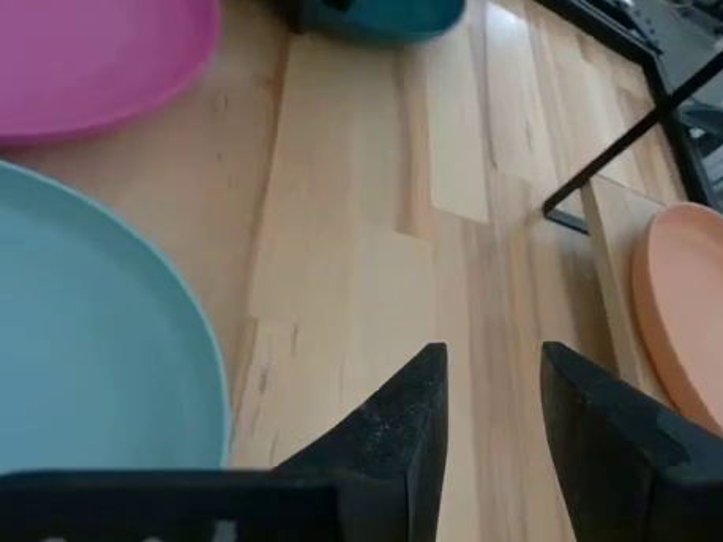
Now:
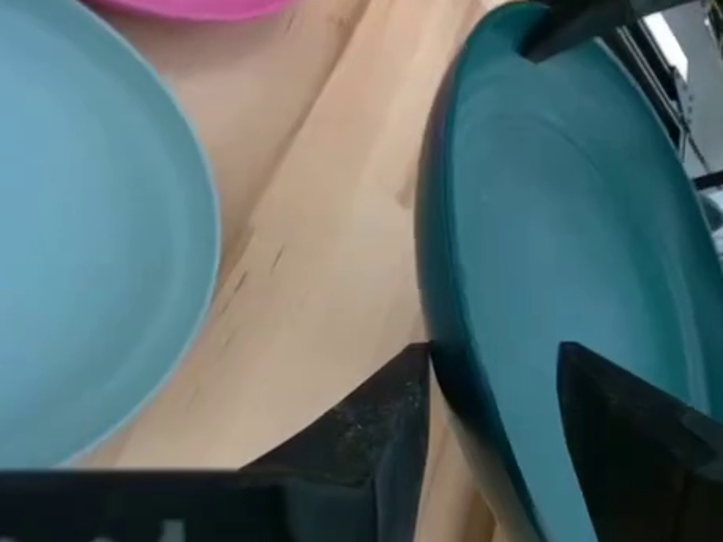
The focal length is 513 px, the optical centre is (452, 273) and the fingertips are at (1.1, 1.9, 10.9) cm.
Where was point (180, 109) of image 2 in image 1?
[126, 225]
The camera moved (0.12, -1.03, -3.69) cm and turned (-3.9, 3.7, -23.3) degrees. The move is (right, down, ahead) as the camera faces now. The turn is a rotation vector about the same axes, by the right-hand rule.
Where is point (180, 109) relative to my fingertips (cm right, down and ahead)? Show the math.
In image 1: (126, 225)
Lens distortion: small
Without the rotation = (126, 225) rotated by (3.9, -3.7, 23.3) degrees = (128, 47)
Parallax in y = 47 - 109 = -62 px
Pixels from centre = 47 - 273 = -226 px
Depth = (focal length × move down - pixels from centre × move ahead) / parallax = (513 × (-1.03) - (-226) × (-3.69)) / (-62) = (-528.39 - 833.94) / (-62) = -1362.33 / (-62) = 22.0 cm
Right of the camera = (x - centre x) × depth / focal length = (180 - 452) × 22.0 / 513 = -11.7 cm
Down from the camera = (y - centre y) × depth / focal length = (109 - 273) × 22.0 / 513 = -7.0 cm
From the fingertips = (right, down, depth) - fingertips = (-11.7, -7.0, 22.0) - (1.1, 1.9, 10.9) = (-12.8, -8.9, 11.1) cm
Between the fingers? no
